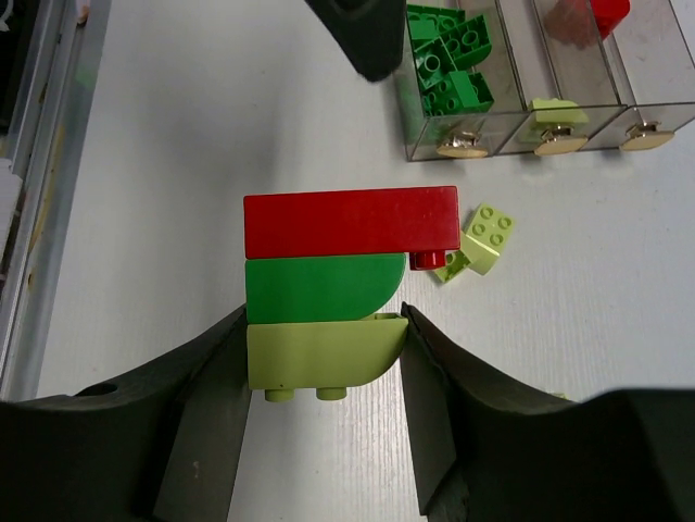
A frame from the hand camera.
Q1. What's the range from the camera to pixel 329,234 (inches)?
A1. 5.0 inches.

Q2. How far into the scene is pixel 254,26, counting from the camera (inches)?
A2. 15.2 inches.

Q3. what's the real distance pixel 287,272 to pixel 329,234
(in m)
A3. 0.017 meters.

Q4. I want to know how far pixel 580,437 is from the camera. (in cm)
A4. 4.2 centimeters.

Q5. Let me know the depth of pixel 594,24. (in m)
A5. 0.344 meters.

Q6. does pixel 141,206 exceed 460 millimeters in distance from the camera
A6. No.

